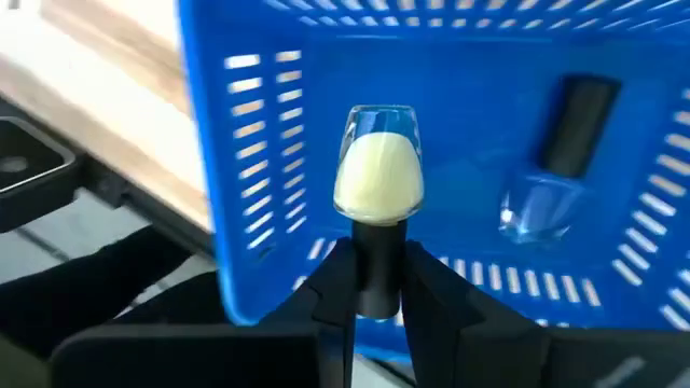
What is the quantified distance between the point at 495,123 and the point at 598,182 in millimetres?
44

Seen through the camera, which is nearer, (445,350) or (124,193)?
(445,350)

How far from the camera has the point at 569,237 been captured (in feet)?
0.452

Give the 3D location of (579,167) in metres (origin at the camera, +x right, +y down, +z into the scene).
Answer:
(0.078, -0.009, 0.115)

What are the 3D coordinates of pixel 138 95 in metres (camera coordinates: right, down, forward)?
(-0.100, -0.048, 0.167)

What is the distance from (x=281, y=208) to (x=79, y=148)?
0.439 ft

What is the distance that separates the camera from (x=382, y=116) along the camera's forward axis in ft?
0.312

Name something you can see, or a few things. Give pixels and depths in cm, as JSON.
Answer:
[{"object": "blue basket", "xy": [248, 184], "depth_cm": 12.1}, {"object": "bottle", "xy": [376, 184], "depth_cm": 9.4}]

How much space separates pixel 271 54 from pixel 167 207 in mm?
120

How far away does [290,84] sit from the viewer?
0.428ft

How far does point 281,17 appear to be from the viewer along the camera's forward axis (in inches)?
4.34

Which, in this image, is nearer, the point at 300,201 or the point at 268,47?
the point at 268,47

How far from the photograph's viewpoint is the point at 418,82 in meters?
0.130

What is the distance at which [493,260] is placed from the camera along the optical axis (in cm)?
15.0

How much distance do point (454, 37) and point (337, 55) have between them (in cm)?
4.3

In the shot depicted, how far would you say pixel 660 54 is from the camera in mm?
108

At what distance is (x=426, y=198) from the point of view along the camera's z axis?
0.149m

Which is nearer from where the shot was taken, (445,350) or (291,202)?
(445,350)
